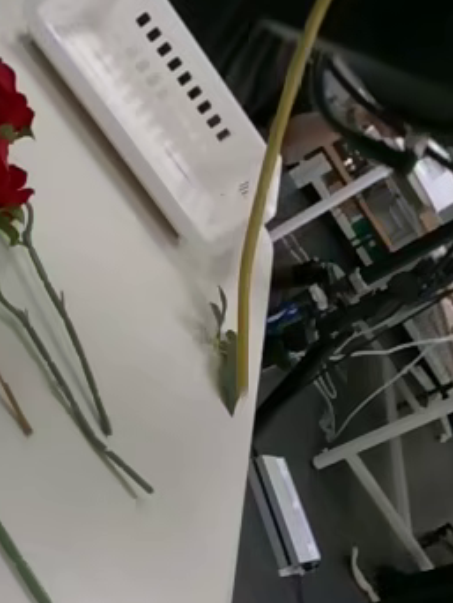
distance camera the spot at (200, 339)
~766 mm
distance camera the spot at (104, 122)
~762 mm
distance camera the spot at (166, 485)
~569 mm
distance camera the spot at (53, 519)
~436 mm
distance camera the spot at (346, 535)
~2997 mm
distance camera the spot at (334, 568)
~2738 mm
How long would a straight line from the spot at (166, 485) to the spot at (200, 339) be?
~225 mm
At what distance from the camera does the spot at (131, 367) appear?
~607 mm
